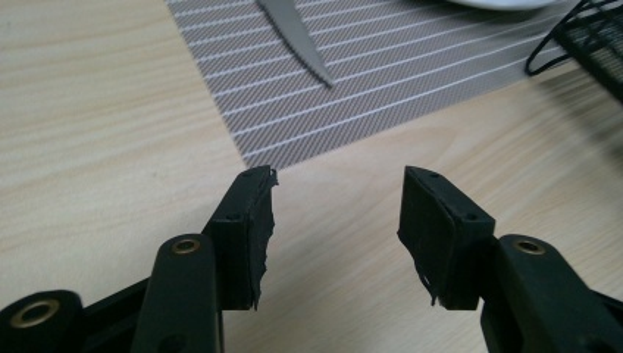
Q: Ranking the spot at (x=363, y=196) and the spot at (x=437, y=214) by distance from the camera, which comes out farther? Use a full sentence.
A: Of the pair the spot at (x=363, y=196) and the spot at (x=437, y=214), the one farther out is the spot at (x=363, y=196).
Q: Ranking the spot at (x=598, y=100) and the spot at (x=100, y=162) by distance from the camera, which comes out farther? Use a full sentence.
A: Of the pair the spot at (x=598, y=100) and the spot at (x=100, y=162), the one farther out is the spot at (x=598, y=100).
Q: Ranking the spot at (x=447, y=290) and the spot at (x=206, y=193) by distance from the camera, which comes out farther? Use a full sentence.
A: Of the pair the spot at (x=447, y=290) and the spot at (x=206, y=193), the one farther out is the spot at (x=206, y=193).
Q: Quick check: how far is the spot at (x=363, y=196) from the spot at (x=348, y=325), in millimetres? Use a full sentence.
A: The spot at (x=363, y=196) and the spot at (x=348, y=325) are 54 mm apart.
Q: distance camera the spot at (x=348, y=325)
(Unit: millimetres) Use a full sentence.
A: The spot at (x=348, y=325) lies at roughly 118 mm from the camera.
